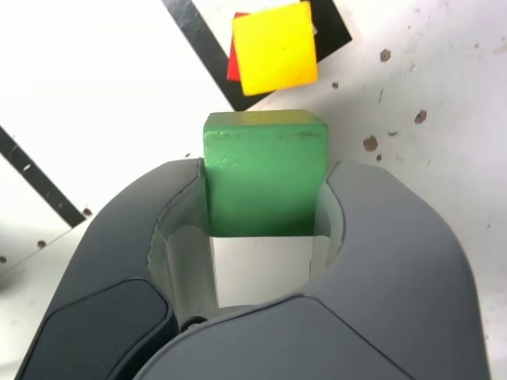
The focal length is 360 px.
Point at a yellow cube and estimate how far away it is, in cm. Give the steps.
Location: (273, 39)
Endpoints: (236, 56), (313, 41)
Span in the image = √((313 - 236)² + (56 - 41)²) = 78 px
Actual span ≈ 4.6 cm
Distance = focal length × actual span / span in the image = 360 × 4.6 / 78 = 21.2 cm
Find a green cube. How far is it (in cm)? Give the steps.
Location: (265, 157)
Endpoints: (206, 174), (325, 172)
Span in the image = √((325 - 206)² + (174 - 172)²) = 119 px
Actual span ≈ 3.4 cm
Distance = focal length × actual span / span in the image = 360 × 3.4 / 119 = 10.3 cm
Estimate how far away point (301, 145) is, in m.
0.102
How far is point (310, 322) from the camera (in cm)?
5.9
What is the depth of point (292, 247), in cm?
33.2
